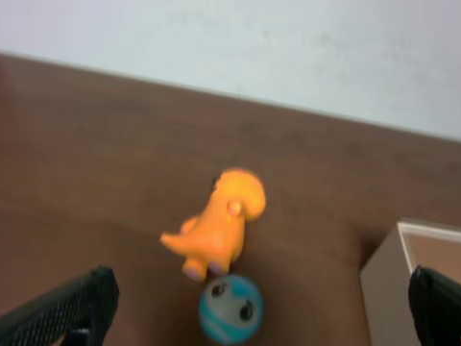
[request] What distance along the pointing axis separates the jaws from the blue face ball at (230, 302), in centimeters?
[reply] Around 12.1 centimeters.
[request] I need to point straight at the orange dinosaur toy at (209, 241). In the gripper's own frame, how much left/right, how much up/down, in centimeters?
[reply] 4.9 centimeters left; 12.5 centimeters down.
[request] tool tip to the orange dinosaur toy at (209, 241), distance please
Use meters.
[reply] Around 0.222 meters.
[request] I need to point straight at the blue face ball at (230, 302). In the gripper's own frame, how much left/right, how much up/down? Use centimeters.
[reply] 2.4 centimeters left; 14.5 centimeters down.
